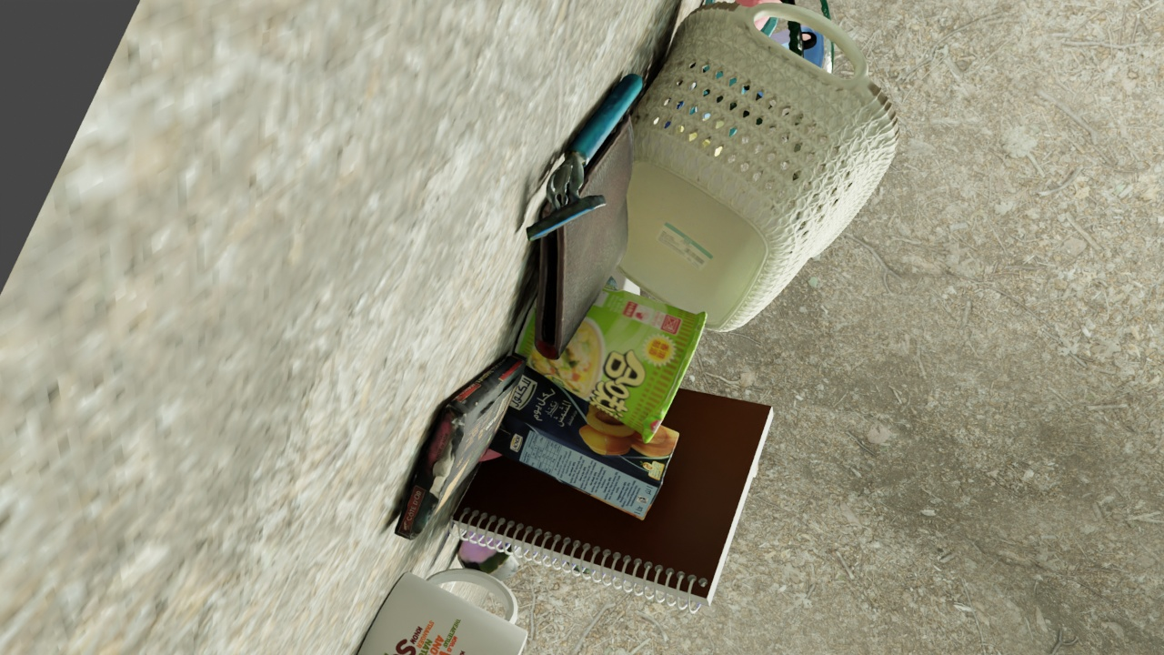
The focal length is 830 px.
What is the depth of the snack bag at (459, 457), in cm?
47.5
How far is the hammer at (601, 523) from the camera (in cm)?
79.3
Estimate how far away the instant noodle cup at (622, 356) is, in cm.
57.2
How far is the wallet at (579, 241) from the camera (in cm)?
49.0
